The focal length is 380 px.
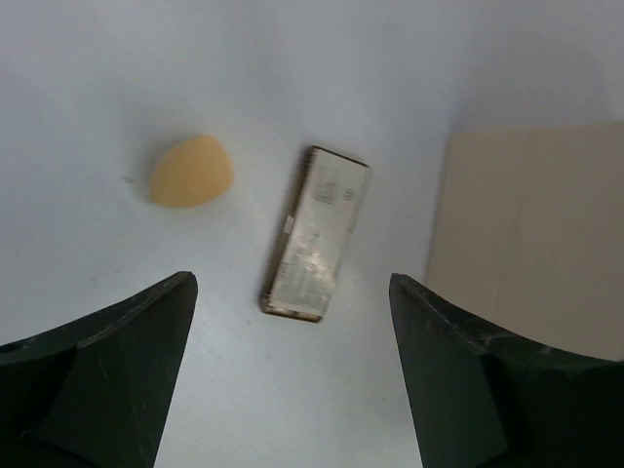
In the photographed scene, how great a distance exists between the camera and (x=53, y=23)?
217mm

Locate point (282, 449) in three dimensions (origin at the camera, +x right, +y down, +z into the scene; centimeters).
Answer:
(-1.9, 18.4, 32.9)

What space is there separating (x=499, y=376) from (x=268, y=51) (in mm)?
251

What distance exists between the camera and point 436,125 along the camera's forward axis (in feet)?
1.023

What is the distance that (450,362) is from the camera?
0.085 meters

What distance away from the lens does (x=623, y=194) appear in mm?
198

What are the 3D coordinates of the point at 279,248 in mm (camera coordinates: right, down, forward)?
(-19, 8, 282)

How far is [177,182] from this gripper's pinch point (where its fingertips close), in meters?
0.136

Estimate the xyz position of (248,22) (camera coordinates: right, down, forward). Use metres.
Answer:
(-0.037, -0.141, 0.250)

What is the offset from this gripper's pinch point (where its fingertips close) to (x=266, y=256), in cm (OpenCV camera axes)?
(-2.3, -0.2, 13.8)

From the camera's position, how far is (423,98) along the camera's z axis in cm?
30.3

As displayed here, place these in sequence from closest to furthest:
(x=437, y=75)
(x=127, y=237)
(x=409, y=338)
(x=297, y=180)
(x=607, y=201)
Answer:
(x=409, y=338)
(x=607, y=201)
(x=127, y=237)
(x=297, y=180)
(x=437, y=75)

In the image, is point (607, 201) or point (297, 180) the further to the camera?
point (297, 180)

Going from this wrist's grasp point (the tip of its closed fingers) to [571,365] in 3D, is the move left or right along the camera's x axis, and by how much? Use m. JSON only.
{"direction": "right", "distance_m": 0.047}

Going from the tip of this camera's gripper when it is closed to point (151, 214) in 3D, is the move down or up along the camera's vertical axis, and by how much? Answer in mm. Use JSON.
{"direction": "up", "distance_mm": 32}

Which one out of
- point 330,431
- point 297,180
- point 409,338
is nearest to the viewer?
point 409,338

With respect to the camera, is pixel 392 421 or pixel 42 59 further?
pixel 392 421

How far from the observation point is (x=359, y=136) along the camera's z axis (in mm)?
292

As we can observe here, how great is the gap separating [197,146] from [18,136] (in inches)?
4.02

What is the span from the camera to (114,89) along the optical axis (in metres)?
0.233

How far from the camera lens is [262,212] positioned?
27.9 cm

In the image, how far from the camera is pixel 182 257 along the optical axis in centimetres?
26.8

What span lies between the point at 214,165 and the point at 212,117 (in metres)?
0.032

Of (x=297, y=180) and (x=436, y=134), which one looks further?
(x=436, y=134)

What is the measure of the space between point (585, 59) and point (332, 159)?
271 millimetres

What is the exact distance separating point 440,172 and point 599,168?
124 millimetres

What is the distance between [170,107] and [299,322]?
184mm
